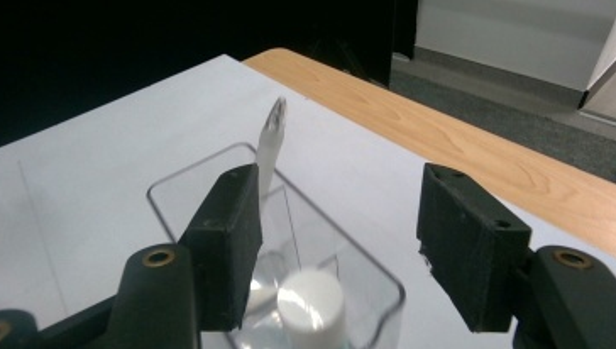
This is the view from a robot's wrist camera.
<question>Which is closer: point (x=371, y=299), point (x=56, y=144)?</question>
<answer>point (x=371, y=299)</answer>
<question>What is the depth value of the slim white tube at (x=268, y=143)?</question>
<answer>~0.170m</answer>
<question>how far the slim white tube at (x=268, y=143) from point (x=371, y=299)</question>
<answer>~0.133m</answer>
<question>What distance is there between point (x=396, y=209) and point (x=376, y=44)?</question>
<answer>~1.130m</answer>
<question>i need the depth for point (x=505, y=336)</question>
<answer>~0.213m</answer>
